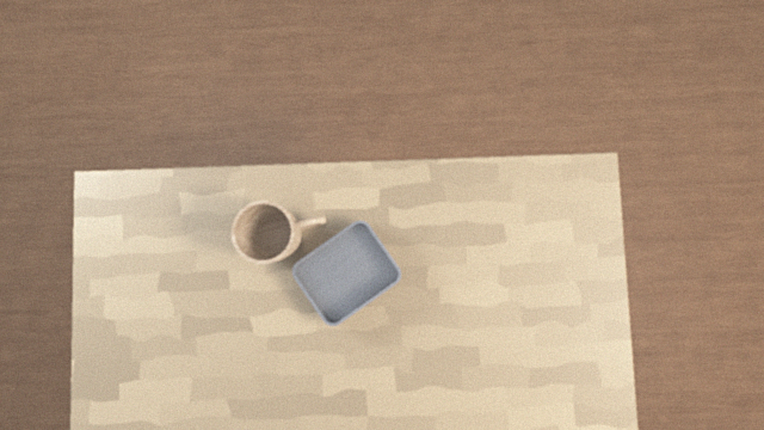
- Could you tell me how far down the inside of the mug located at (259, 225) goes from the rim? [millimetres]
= 77
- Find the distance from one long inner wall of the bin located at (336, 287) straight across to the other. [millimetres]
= 90
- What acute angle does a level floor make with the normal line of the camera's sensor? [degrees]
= 86
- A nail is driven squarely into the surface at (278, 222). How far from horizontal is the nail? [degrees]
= 90
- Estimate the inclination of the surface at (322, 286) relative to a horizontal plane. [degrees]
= 0
